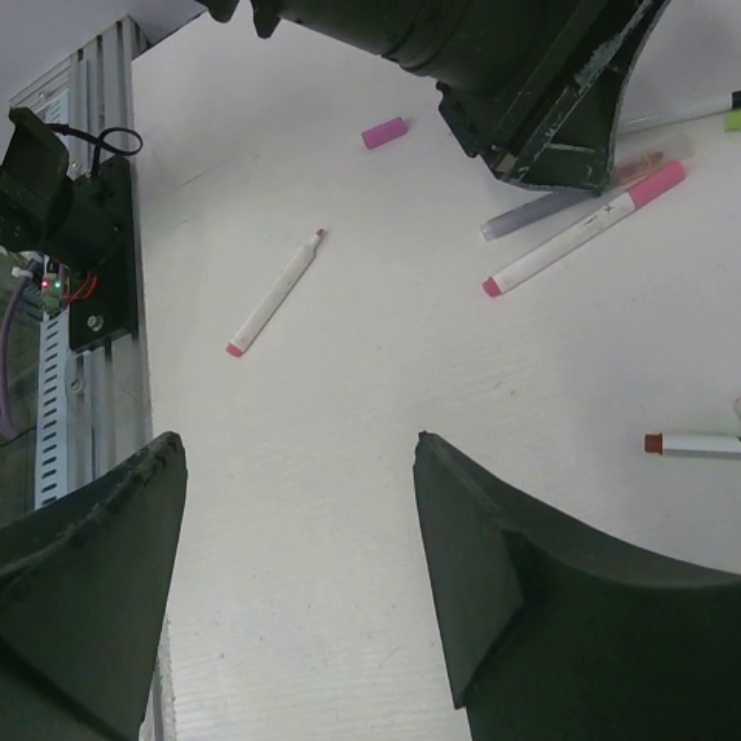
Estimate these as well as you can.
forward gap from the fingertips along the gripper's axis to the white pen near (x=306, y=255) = 258 millimetres
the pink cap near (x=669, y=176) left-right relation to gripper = right
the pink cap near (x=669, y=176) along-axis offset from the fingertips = 213 millimetres
